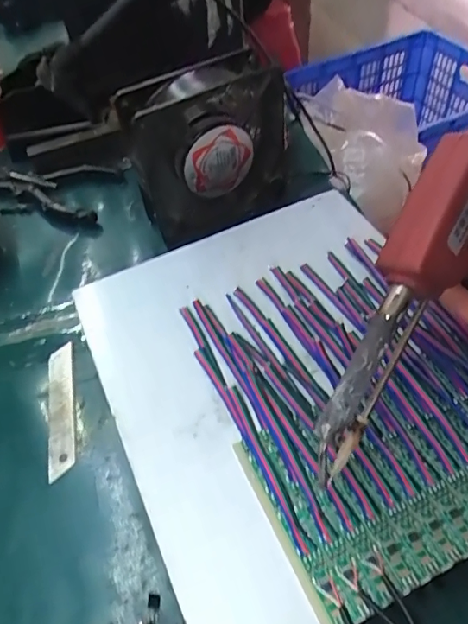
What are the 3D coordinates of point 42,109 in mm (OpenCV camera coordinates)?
(-189, -200, 488)

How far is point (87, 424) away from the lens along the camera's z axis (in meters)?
0.328

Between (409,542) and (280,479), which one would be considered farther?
(280,479)

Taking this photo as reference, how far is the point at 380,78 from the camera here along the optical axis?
1.463 meters

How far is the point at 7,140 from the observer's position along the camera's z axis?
1.663ft

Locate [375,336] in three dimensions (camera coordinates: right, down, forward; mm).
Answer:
(66, 12, 231)

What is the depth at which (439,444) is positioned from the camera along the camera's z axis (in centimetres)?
26.3

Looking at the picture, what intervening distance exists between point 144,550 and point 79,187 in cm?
35.1

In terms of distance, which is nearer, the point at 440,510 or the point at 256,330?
the point at 440,510

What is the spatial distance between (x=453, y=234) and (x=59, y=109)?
0.413 meters

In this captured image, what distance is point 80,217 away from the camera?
438mm

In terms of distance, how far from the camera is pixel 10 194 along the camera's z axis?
471mm

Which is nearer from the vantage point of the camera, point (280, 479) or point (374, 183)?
point (280, 479)

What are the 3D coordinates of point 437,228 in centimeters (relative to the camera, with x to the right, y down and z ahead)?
(9.3, -3.8, 22.6)

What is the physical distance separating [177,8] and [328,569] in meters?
0.550

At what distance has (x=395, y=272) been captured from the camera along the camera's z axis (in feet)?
0.758

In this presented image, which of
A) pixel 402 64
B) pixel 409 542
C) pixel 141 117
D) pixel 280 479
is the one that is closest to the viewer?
pixel 409 542

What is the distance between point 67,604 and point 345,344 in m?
0.205

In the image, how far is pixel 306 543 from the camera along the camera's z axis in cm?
23.9

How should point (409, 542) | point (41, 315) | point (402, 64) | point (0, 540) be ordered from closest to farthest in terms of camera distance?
point (409, 542), point (0, 540), point (41, 315), point (402, 64)

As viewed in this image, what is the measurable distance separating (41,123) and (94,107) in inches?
2.24

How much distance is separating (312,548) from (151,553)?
9.4 cm

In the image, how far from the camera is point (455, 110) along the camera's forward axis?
4.436ft
